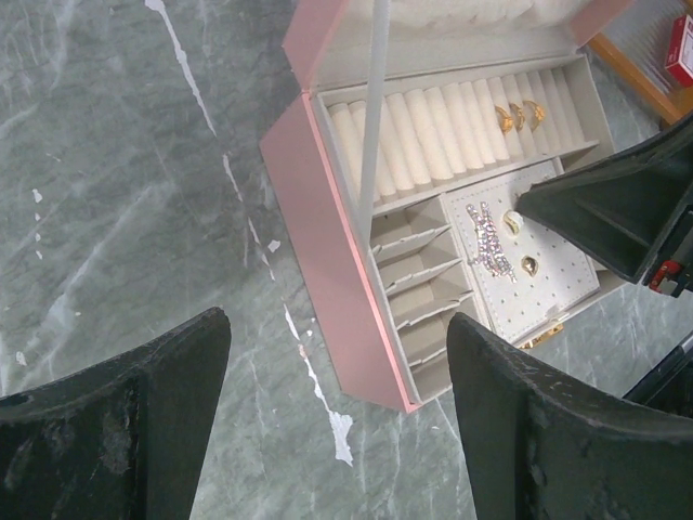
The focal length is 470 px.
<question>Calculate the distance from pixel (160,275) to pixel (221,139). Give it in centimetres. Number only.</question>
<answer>9.1</answer>
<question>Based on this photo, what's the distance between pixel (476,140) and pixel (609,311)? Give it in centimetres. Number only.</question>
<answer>25.8</answer>
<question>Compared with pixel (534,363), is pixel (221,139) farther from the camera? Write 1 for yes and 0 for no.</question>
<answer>1</answer>
